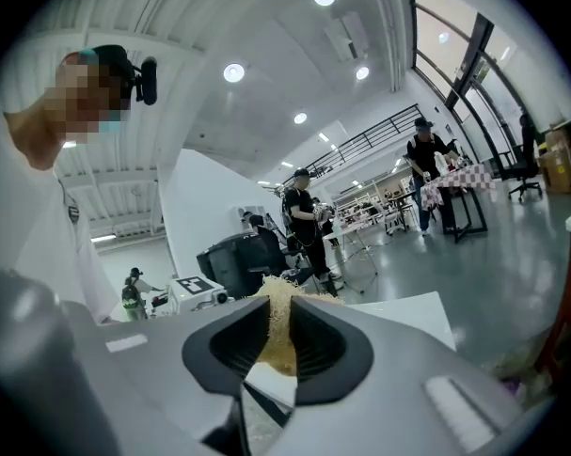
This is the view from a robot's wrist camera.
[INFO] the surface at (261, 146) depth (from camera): 644.3 centimeters
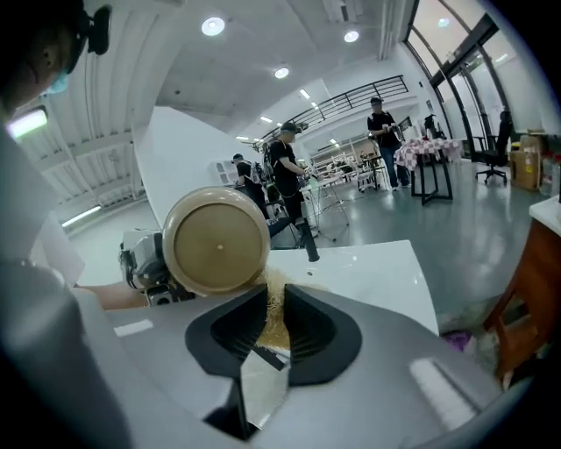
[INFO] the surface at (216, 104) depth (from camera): 469.8 centimeters
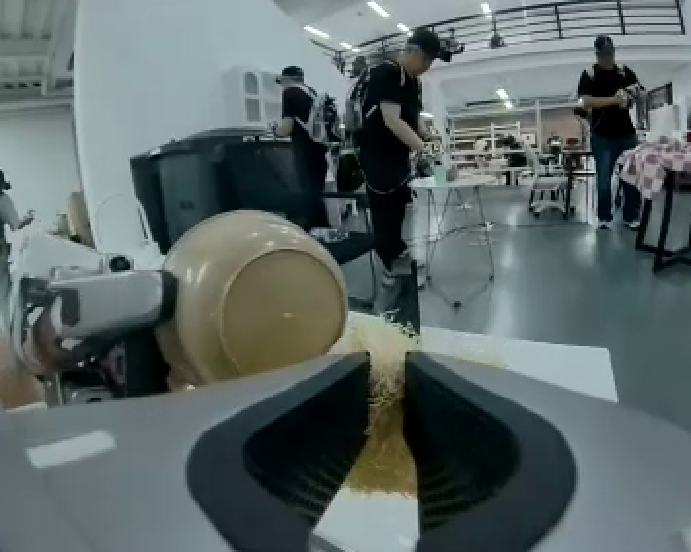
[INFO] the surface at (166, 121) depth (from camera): 216.4 centimeters
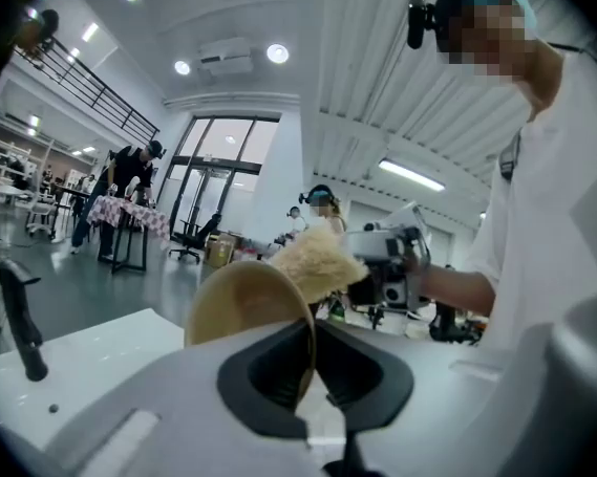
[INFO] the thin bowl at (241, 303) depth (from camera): 13.1 centimeters
